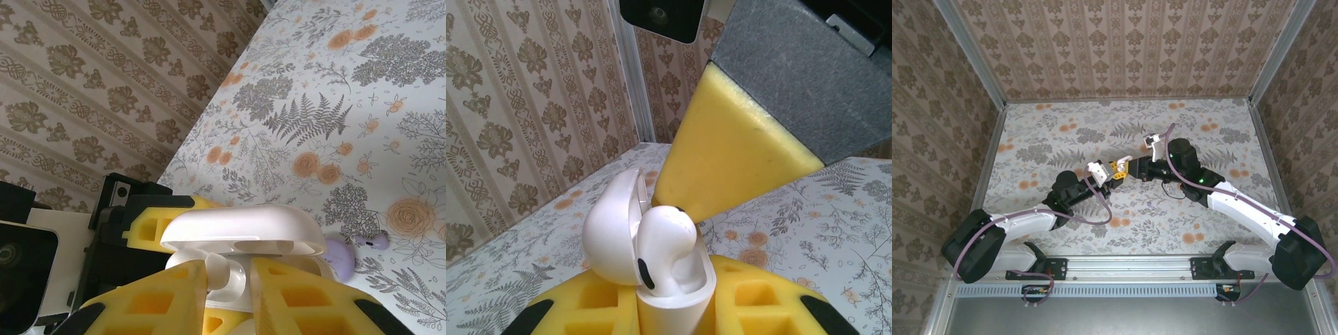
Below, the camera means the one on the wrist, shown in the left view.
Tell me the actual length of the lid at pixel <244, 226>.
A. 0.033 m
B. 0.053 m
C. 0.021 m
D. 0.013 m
B. 0.053 m
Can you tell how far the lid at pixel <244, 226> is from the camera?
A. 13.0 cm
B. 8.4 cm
B. 8.4 cm
